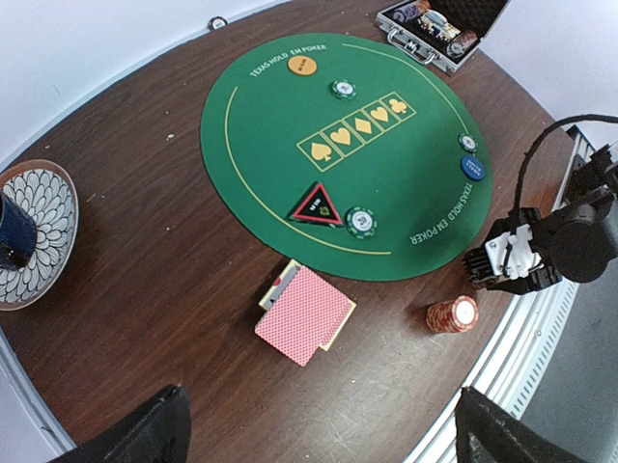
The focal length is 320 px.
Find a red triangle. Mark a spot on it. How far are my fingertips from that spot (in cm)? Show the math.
Where the fingertips would meet: at (320, 409), depth ≈ 9.3 cm
Red triangle: at (319, 192), depth ≈ 41.3 cm
Ahead = object depth − fingertip depth = 41.3 − 9.3 = 32.0 cm
Right of the fingertips ≈ 0.1 cm
Down from the fingertips ≈ -11.6 cm
Straight-line distance = √(ahead² + right² + down²) = √(32.0² + 0.1² + (-11.6)²) = 34.0 cm
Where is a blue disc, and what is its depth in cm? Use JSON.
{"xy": [473, 168], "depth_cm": 49.4}
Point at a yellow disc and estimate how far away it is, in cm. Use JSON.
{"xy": [301, 65], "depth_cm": 50.0}
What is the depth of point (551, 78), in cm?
60.3
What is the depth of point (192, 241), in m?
0.37
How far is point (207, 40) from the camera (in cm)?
49.3
